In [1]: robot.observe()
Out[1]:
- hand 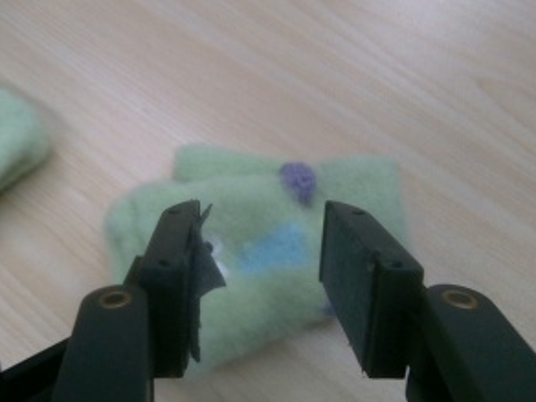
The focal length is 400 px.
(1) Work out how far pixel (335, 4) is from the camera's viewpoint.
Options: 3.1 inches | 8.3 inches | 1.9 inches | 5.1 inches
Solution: 8.3 inches
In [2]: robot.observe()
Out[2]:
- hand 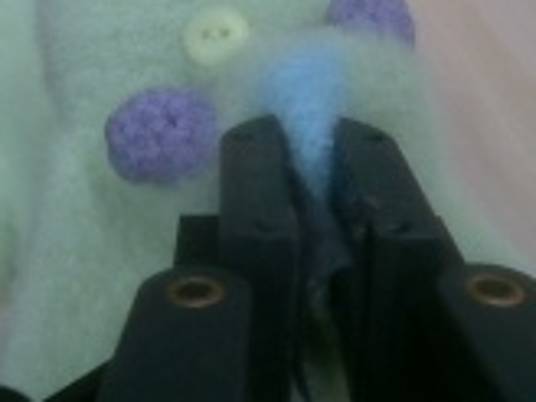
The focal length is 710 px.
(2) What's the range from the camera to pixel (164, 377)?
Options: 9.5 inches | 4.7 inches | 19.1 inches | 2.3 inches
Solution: 2.3 inches
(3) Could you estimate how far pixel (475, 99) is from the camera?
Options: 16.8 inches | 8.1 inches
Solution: 8.1 inches
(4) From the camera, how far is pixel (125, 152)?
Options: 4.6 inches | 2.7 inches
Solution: 4.6 inches
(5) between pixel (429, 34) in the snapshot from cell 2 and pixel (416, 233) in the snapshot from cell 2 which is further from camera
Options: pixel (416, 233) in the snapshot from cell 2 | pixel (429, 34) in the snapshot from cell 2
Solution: pixel (429, 34) in the snapshot from cell 2
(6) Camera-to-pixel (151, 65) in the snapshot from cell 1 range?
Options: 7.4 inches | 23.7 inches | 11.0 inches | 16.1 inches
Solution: 7.4 inches
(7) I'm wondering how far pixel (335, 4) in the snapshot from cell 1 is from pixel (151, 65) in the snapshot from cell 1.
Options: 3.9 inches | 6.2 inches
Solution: 3.9 inches
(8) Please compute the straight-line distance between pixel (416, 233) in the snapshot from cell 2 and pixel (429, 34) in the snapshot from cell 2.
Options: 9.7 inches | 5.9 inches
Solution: 5.9 inches
